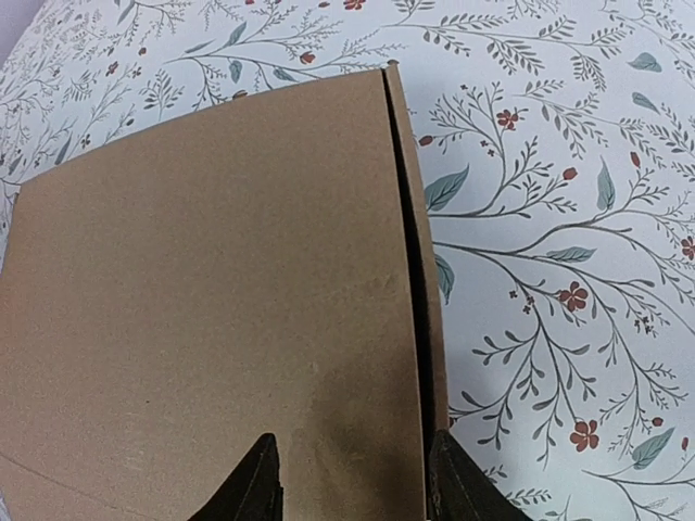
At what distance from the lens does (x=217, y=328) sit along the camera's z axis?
0.133 m

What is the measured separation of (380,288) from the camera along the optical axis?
0.407 ft

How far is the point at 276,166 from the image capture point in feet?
0.468

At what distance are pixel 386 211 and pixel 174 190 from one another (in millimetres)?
94

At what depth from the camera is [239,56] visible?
0.237 metres

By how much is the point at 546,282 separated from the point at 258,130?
157 millimetres

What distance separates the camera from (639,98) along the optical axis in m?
0.175

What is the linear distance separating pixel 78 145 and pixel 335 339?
0.305 metres

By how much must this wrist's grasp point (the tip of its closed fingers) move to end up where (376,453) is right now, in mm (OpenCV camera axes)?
(8, 12, 18)

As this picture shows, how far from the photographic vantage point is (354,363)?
0.120 meters

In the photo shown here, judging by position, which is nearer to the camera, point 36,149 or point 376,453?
point 376,453

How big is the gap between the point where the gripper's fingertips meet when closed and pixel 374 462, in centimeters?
2.5

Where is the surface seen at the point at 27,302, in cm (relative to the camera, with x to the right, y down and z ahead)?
(-19.2, 2.6, 16.2)

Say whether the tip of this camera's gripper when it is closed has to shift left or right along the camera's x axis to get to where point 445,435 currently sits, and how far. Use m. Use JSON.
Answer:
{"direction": "right", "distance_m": 0.024}

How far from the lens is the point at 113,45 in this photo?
11.11 inches

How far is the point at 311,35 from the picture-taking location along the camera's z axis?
0.228 meters

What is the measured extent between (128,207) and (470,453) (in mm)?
209

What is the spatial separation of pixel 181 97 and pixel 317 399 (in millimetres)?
239

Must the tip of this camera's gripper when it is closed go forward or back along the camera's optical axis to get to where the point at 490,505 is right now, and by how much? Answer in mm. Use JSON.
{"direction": "back", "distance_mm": 37}

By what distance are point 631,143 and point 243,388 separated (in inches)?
9.65

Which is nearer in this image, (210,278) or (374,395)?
(374,395)

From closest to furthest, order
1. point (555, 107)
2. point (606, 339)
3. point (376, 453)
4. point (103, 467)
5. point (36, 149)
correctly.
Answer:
point (376, 453) → point (103, 467) → point (606, 339) → point (555, 107) → point (36, 149)

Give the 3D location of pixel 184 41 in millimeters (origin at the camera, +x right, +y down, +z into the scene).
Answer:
(-140, -184, 255)

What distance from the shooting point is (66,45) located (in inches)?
12.30

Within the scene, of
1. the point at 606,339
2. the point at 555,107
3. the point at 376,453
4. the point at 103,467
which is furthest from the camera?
the point at 555,107

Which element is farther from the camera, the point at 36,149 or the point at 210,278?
the point at 36,149

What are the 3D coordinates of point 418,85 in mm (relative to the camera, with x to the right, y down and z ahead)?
(42, -105, 205)
